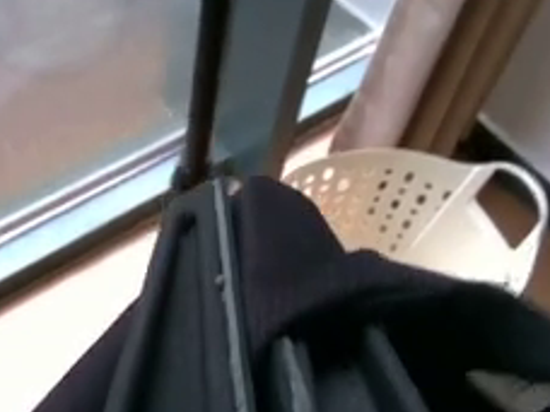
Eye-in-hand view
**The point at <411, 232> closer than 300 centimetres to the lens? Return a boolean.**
True

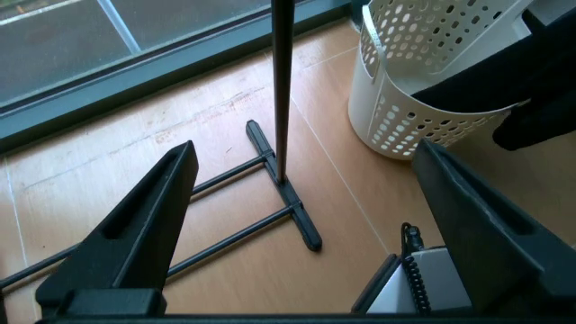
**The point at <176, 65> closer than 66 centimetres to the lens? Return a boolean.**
False

